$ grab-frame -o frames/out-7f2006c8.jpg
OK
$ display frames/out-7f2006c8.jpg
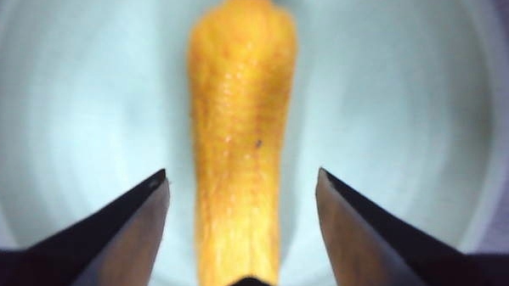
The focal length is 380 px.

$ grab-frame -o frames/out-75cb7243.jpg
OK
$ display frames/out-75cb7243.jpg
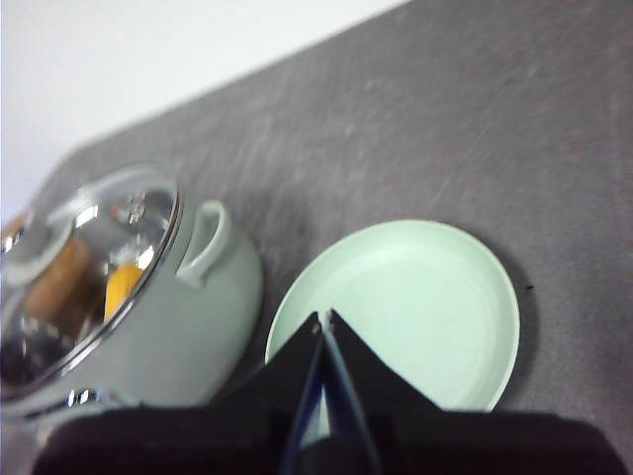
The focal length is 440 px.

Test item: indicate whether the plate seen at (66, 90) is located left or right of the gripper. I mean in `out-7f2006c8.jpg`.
left

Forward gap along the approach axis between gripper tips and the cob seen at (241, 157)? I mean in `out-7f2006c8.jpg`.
0.006 meters

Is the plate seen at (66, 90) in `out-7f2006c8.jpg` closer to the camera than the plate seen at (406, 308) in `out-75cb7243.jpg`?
yes

